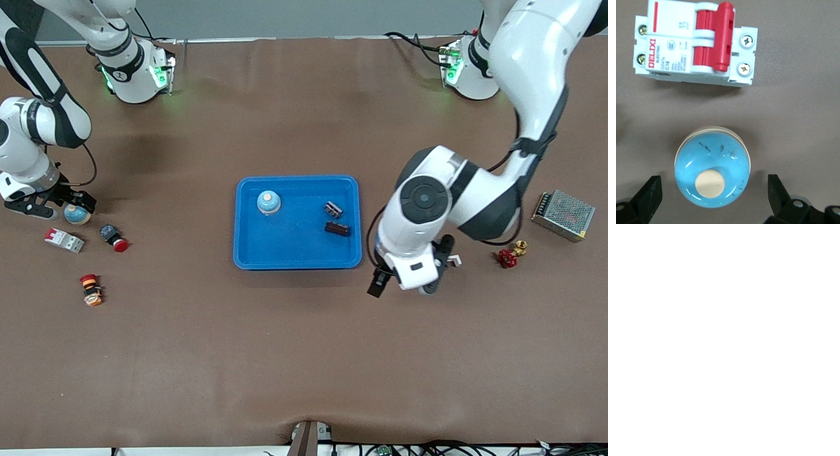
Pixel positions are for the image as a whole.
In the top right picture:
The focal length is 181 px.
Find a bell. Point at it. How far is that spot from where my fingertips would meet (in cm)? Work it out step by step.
Where the fingertips would meet: pixel (714, 178), depth ≈ 16.4 cm
Bell: pixel (712, 175), depth ≈ 12.2 cm
Forward = object depth - fingertip depth = 12.2 - 16.4 = -4.2 cm
Right of the fingertips ≈ 0.1 cm
Down from the fingertips ≈ -1.7 cm
Distance = √(forward² + right² + down²) = √((-4.2)² + 0.1² + (-1.7)²) = 4.5 cm
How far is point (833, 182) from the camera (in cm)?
16.9
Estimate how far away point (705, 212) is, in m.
0.167
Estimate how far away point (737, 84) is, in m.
0.134
